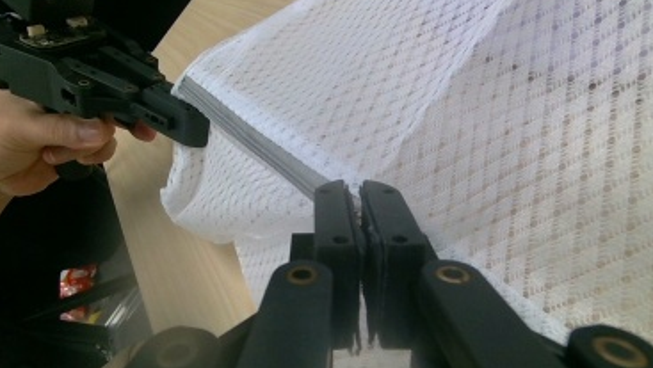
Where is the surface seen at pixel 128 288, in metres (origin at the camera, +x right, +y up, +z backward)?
(-0.752, -0.400, -1.448)

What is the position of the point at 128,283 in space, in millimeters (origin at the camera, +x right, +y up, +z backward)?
(-744, -375, -1433)

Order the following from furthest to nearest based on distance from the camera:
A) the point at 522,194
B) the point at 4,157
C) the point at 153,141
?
the point at 153,141
the point at 4,157
the point at 522,194

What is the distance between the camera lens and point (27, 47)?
178 millimetres

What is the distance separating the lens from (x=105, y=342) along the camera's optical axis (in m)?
1.474

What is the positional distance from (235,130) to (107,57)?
0.090 metres

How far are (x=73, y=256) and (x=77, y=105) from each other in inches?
59.12

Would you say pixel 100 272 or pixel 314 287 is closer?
pixel 314 287

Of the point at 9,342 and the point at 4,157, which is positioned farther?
the point at 9,342

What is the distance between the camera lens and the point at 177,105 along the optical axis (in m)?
0.183

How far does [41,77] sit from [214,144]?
86 millimetres

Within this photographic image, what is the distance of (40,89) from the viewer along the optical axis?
0.183 m

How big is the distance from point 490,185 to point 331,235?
0.101m

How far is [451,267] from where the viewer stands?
7.0 centimetres

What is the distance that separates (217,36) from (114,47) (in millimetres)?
187

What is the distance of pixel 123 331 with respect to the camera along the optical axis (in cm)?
144.9

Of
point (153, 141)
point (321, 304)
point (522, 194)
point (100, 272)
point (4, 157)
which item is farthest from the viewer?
point (100, 272)

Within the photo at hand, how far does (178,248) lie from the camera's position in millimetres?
293

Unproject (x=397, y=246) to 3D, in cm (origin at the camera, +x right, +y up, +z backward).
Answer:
(1.3, -1.2, -7.2)

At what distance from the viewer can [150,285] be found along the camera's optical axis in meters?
0.298

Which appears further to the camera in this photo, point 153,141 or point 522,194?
point 153,141

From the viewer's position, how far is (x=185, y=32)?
443mm

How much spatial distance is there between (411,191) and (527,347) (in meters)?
0.118
